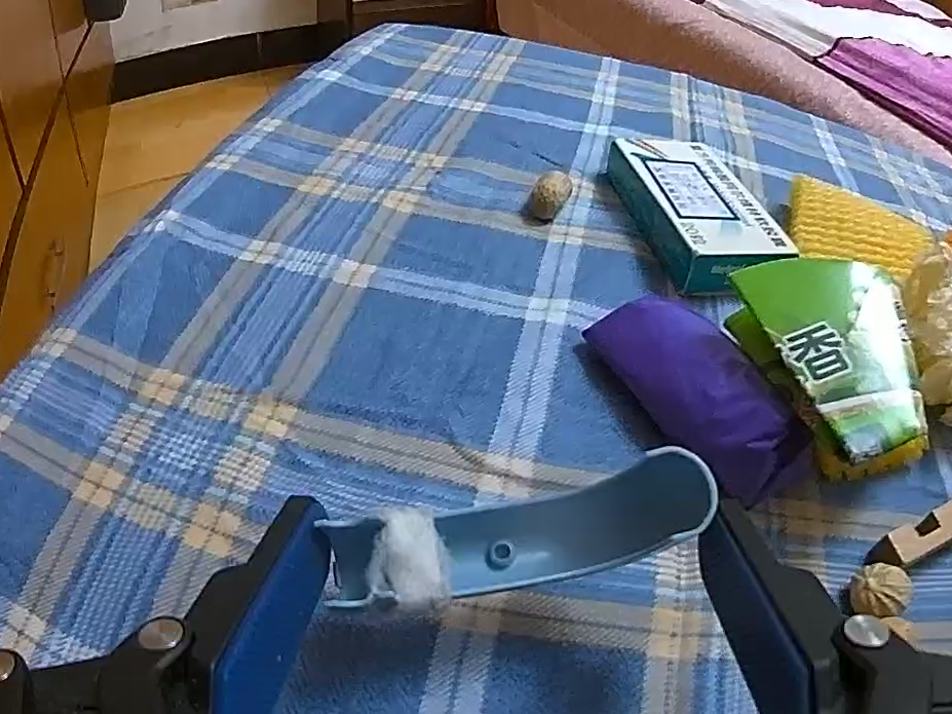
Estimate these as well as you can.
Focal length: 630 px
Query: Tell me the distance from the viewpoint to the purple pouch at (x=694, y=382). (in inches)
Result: I'd estimate 6.6 in.
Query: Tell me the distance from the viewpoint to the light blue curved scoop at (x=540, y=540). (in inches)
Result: I'd estimate 4.7 in.
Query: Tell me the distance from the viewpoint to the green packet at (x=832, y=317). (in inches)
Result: I'd estimate 6.2 in.
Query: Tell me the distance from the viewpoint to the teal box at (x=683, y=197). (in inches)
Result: I'd estimate 9.5 in.
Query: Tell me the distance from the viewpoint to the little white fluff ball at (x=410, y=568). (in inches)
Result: I'd estimate 4.1 in.
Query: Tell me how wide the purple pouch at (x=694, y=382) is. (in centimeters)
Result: roughly 3.2 cm
